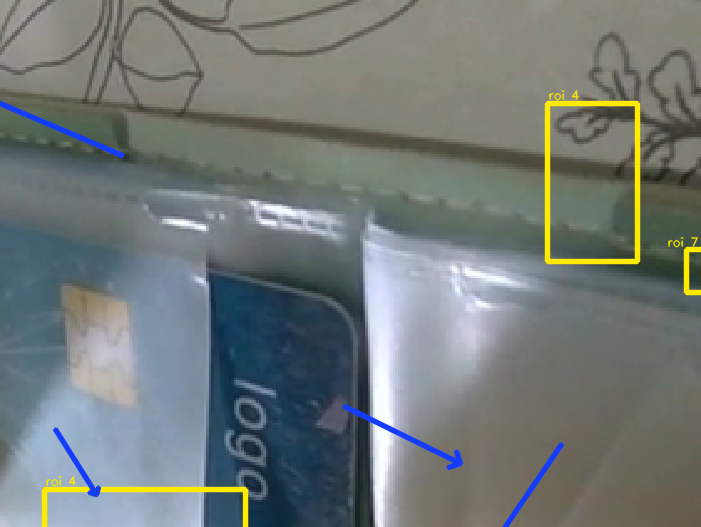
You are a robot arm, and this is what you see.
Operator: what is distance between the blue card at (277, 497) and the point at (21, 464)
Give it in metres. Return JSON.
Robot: {"answer_m": 0.037}
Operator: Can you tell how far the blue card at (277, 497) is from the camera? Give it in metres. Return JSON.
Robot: {"answer_m": 0.088}
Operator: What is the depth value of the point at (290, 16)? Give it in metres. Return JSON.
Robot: {"answer_m": 0.077}
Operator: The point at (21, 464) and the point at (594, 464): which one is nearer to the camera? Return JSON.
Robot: {"answer": "point at (594, 464)"}
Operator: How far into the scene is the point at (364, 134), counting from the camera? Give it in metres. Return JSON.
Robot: {"answer_m": 0.077}
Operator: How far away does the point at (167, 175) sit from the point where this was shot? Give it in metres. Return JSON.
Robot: {"answer_m": 0.086}
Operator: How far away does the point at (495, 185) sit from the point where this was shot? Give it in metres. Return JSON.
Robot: {"answer_m": 0.071}
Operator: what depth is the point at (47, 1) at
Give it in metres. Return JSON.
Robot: {"answer_m": 0.090}
